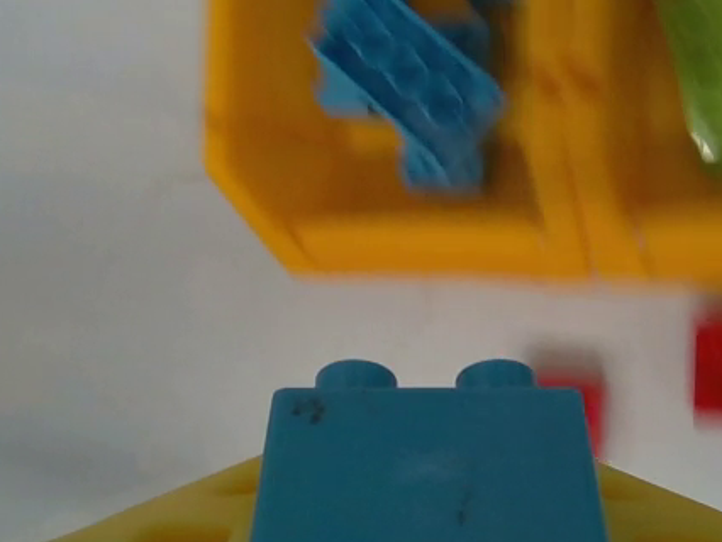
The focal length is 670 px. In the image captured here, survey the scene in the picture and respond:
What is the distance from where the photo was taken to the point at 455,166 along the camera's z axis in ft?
0.77

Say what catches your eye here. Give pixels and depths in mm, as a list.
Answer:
- single blue brick [431, 490]: 59 mm

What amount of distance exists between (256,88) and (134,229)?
15.1 cm

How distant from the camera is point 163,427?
1.151 feet

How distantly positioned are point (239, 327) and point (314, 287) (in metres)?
0.05

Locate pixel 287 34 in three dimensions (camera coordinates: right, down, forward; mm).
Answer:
(-27, -87, 246)

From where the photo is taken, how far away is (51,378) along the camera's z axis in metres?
0.39

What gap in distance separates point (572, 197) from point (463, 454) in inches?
5.24

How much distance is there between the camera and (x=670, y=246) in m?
0.19

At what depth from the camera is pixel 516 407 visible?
2.54 inches

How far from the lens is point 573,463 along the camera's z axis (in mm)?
60

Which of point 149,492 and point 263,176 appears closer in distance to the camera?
point 263,176

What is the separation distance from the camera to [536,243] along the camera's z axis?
20.5cm

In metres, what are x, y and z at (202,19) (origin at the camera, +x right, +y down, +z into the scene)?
(-0.077, -0.123, 0.328)

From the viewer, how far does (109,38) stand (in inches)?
14.20

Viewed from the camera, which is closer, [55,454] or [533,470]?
[533,470]

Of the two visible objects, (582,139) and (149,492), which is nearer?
(582,139)
